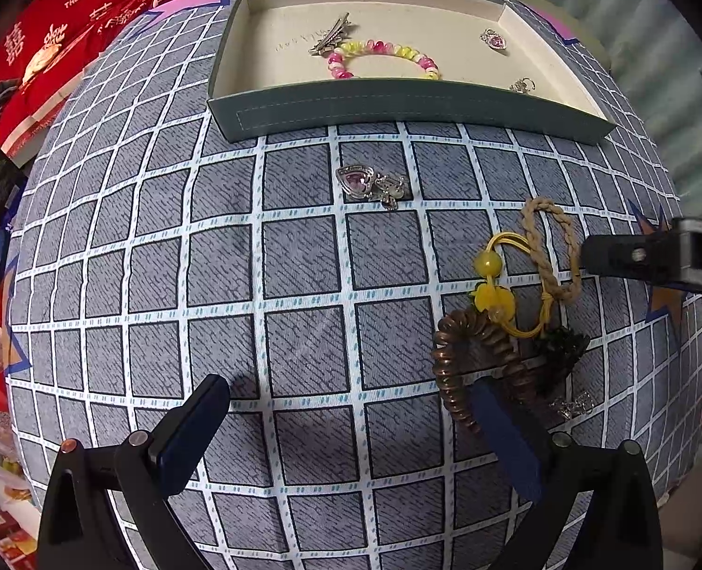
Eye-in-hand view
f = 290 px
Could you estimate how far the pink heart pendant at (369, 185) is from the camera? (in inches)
5.2 inches
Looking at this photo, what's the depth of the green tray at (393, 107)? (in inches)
5.3 inches
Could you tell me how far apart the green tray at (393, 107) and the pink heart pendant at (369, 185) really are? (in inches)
2.0 inches
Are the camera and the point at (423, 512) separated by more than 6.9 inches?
No
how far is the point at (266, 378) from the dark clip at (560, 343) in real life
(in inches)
5.5 inches
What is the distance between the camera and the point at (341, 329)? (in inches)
4.8 inches
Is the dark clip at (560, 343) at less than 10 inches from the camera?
Yes
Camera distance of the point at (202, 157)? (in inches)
5.4 inches
